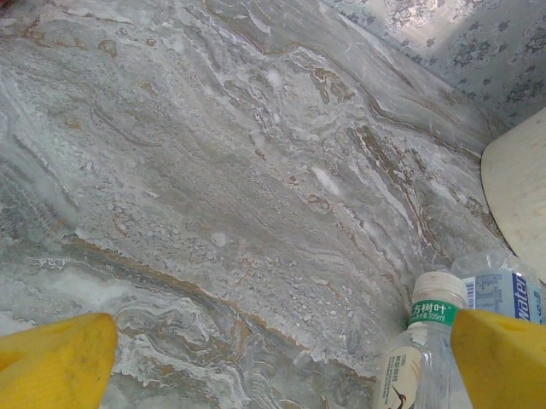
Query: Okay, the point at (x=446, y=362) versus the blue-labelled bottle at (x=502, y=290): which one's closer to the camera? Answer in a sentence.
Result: Looking at the point at (x=446, y=362) and the blue-labelled bottle at (x=502, y=290), what sits nearer the lens is the point at (x=446, y=362).
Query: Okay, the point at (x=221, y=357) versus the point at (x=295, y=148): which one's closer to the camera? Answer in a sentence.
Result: Looking at the point at (x=221, y=357) and the point at (x=295, y=148), what sits nearer the lens is the point at (x=221, y=357).
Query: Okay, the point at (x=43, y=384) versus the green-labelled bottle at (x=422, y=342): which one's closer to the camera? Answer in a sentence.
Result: Looking at the point at (x=43, y=384) and the green-labelled bottle at (x=422, y=342), what sits nearer the lens is the point at (x=43, y=384).
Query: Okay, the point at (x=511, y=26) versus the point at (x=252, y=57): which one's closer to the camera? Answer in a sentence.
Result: Looking at the point at (x=511, y=26) and the point at (x=252, y=57), what sits nearer the lens is the point at (x=252, y=57).
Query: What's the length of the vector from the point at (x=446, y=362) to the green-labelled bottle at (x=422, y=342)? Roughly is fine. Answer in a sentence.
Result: The estimated distance from the green-labelled bottle at (x=422, y=342) to the point at (x=446, y=362) is 2 cm.
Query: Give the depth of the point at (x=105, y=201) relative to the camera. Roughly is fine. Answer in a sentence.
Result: The scene depth at the point at (x=105, y=201) is 20 cm.
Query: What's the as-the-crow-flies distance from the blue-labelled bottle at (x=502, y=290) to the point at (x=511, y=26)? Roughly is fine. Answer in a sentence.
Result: The distance from the blue-labelled bottle at (x=502, y=290) to the point at (x=511, y=26) is 37 cm.
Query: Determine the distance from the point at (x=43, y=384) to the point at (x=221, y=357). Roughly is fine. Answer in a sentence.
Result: Going straight from the point at (x=43, y=384) to the point at (x=221, y=357) covers 14 cm.
